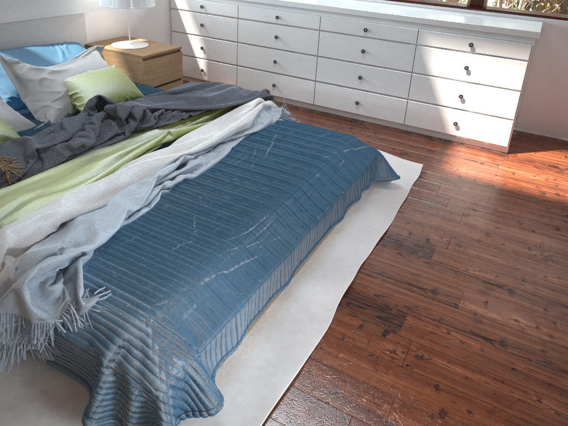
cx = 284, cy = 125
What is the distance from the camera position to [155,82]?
143 inches

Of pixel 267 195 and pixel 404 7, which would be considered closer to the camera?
pixel 267 195

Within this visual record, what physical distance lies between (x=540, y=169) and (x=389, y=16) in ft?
4.87

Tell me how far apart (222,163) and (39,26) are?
1888 mm

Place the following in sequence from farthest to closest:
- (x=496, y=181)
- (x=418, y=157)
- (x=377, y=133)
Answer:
(x=377, y=133) > (x=418, y=157) > (x=496, y=181)

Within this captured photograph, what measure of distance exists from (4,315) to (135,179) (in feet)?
2.58

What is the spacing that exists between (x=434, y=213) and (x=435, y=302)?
2.40 ft

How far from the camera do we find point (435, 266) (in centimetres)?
222

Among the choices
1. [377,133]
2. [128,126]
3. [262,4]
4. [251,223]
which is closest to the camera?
[251,223]

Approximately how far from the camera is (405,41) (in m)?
3.57

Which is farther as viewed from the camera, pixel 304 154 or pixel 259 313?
pixel 304 154

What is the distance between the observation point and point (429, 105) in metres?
3.63

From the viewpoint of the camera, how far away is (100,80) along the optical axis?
2.99 m

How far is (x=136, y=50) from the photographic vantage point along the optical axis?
362 centimetres

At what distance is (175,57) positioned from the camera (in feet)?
12.4

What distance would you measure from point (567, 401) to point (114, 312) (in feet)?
4.90

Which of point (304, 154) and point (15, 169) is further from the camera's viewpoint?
point (304, 154)

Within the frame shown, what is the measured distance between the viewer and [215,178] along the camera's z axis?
227 centimetres

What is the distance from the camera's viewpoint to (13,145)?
224 centimetres

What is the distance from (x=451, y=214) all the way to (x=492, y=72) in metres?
1.21

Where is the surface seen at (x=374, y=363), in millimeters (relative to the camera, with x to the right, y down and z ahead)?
(316, 835, 1695)

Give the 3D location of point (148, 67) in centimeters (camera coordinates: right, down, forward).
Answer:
(-99, -42, 354)

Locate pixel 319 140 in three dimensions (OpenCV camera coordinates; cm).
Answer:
(20, 8, 276)
